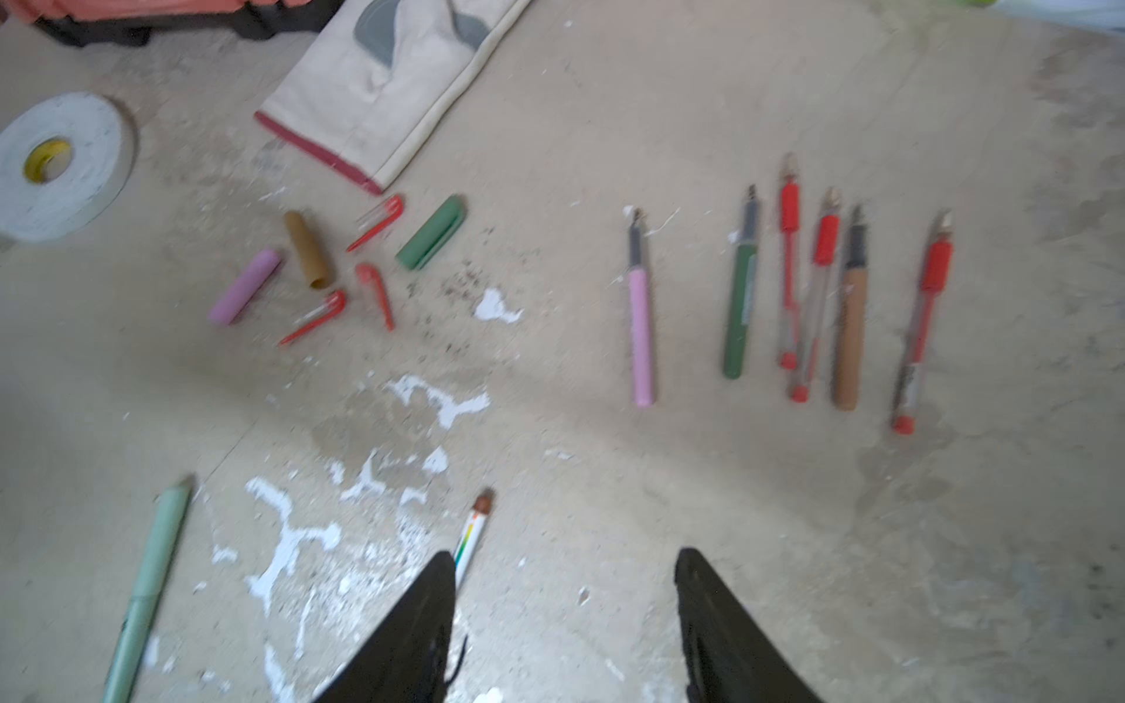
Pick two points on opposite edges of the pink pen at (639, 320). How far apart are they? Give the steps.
Physical size ≈ 12.3 cm
Endpoints: (633, 211), (645, 406)
Apparent size = √((645 − 633)² + (406 − 211)²) = 195 px
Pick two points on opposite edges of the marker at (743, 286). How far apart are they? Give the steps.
Physical size ≈ 12.2 cm
Endpoints: (732, 378), (755, 188)
Apparent size = √((755 − 732)² + (378 − 188)²) = 191 px
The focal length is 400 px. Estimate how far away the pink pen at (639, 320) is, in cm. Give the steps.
Distance from the camera = focal length × physical size / apparent size = 400 × 12.3 / 195 = 25.2 cm
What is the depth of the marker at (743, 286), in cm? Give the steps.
Distance from the camera = focal length × physical size / apparent size = 400 × 12.2 / 191 = 25.5 cm
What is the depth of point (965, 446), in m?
0.219
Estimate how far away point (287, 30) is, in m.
0.330
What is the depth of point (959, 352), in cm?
23.1
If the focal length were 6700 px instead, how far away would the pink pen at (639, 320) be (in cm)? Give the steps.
Distance from the camera = focal length × physical size / apparent size = 6700 × 12.3 / 195 = 422.6 cm
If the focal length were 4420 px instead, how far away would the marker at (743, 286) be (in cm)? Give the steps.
Distance from the camera = focal length × physical size / apparent size = 4420 × 12.2 / 191 = 282.3 cm
